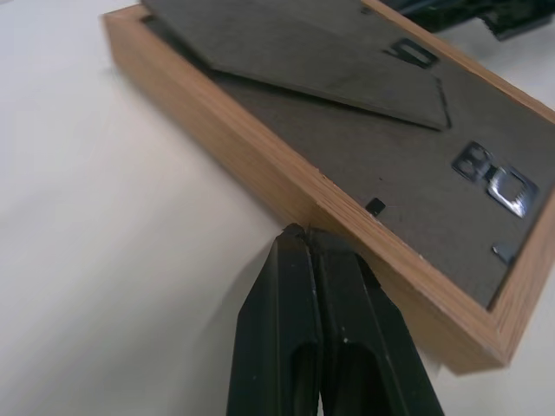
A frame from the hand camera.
**Question:** camera to the spot at pixel (457,250) distance pls
A: 9.9 cm
B: 5.5 cm
**Answer:** A: 9.9 cm

**Question:** What distance is the spot at pixel (207,22) from the camera at?
A: 18.7 cm
B: 7.8 cm
C: 12.1 cm
**Answer:** C: 12.1 cm

**Question:** Depth to the spot at pixel (414,206), please.
A: 5.4 cm
B: 10.5 cm
**Answer:** B: 10.5 cm

**Question:** Which has the larger distance to the camera, the spot at pixel (474,248) or the spot at pixel (417,116)?
A: the spot at pixel (417,116)
B: the spot at pixel (474,248)
**Answer:** A: the spot at pixel (417,116)

